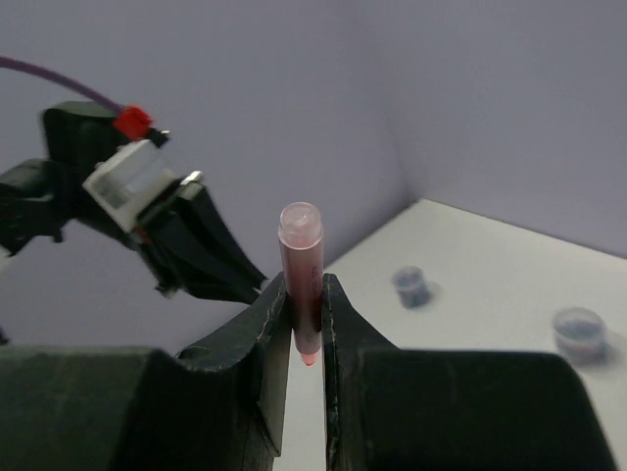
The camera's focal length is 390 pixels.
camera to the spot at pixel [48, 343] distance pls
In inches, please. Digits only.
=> 28.4
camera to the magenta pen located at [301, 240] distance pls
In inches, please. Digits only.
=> 3.9
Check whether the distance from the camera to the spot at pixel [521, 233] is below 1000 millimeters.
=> Yes.
